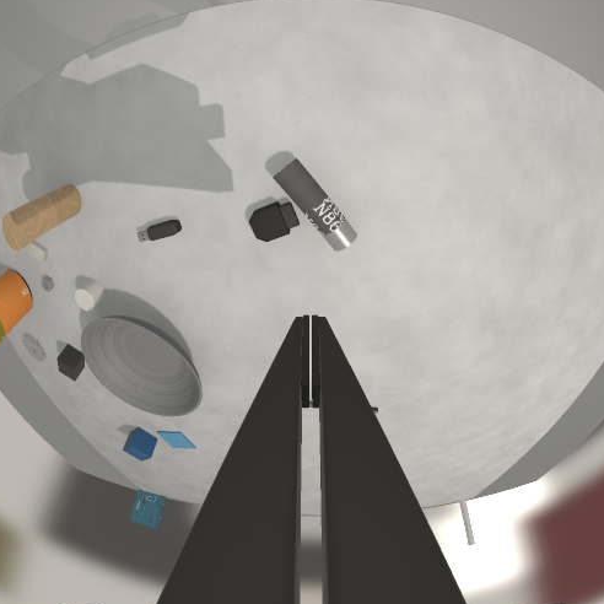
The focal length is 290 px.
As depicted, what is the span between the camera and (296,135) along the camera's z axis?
0.174 meters

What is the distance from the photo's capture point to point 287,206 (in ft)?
0.638

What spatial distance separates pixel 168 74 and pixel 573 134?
33.1 cm

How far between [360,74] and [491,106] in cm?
10.1

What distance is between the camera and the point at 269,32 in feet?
0.430

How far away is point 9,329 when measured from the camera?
22.1 centimetres

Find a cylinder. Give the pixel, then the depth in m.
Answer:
[41, 216], 0.152 m

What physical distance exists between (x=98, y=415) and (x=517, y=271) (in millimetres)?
657

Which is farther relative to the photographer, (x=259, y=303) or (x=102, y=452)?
(x=102, y=452)

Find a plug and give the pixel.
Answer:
(273, 221)

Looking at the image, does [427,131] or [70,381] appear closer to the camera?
[427,131]

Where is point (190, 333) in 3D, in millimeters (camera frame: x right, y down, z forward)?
(-114, 31, 278)

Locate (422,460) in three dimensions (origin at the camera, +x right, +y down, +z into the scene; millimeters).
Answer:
(219, 287, 430)

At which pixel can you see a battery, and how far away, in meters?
(316,205), 0.182 meters

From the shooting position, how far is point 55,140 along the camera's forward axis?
0.534 feet

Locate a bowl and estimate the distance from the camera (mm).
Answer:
(141,365), 307 mm

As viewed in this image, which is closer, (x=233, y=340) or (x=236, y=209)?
(x=236, y=209)

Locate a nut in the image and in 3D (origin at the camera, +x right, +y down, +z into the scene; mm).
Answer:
(47,284), at (-296, -25, 240)

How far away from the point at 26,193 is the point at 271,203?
10.76 inches

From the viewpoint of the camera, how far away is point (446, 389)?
313 mm

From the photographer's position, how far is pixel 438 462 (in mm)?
437

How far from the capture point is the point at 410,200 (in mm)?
195
